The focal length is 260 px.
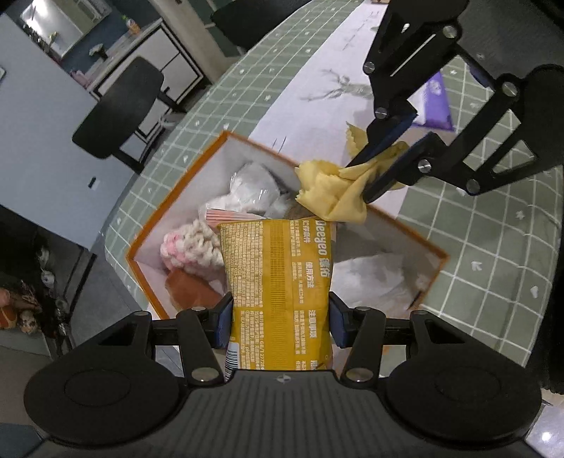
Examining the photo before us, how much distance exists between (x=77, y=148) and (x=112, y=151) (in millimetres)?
914

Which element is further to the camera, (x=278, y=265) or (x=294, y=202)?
(x=294, y=202)

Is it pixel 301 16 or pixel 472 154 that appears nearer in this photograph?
pixel 472 154

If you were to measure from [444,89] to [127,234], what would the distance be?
2.021ft

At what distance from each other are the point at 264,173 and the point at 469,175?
0.859 ft

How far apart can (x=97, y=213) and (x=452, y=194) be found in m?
2.008

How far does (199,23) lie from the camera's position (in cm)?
133.3

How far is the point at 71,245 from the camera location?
187.1cm

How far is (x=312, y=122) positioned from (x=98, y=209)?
1785 millimetres

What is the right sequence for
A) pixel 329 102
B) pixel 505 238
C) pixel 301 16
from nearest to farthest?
pixel 505 238 → pixel 329 102 → pixel 301 16

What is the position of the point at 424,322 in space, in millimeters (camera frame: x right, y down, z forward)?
(52, 33, 83)

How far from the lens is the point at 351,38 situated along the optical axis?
1.600ft

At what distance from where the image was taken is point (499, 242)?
24.9 cm

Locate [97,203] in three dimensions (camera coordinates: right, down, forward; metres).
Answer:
(-1.313, -0.223, 1.527)

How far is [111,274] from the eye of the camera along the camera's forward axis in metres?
1.502

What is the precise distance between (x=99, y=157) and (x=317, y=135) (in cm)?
75.6

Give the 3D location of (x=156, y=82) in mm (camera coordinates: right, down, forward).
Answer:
(-467, -561, 771)

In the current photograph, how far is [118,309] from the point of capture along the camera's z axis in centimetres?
137.3

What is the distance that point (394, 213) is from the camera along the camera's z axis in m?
0.315

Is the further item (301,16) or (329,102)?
(301,16)

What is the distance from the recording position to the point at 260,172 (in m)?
0.334

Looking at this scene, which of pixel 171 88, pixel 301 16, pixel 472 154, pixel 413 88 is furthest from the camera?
pixel 171 88

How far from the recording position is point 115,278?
58.01 inches
